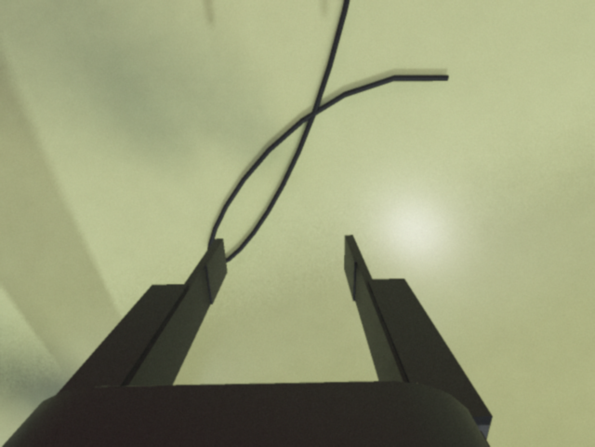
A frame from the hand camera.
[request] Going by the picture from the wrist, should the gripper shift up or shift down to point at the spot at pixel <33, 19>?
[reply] Up.
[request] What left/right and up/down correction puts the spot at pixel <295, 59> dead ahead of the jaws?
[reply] Right: 0.4 centimetres and up: 10.3 centimetres.
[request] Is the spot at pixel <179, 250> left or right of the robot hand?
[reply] Left.
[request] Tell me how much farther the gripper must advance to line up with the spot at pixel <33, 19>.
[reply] 8.5 centimetres.
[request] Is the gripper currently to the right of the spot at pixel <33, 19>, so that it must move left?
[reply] Yep.
